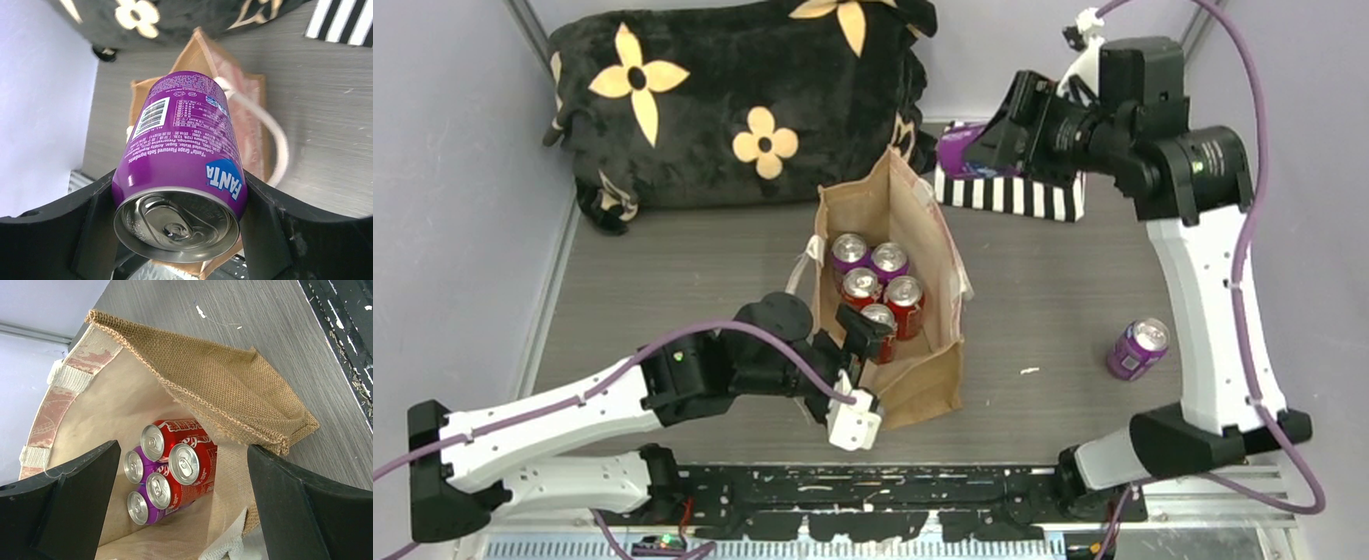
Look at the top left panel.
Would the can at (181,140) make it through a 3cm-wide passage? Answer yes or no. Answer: No.
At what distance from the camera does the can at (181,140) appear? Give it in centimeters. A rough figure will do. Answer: 10cm.
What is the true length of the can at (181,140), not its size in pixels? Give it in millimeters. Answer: 111mm.
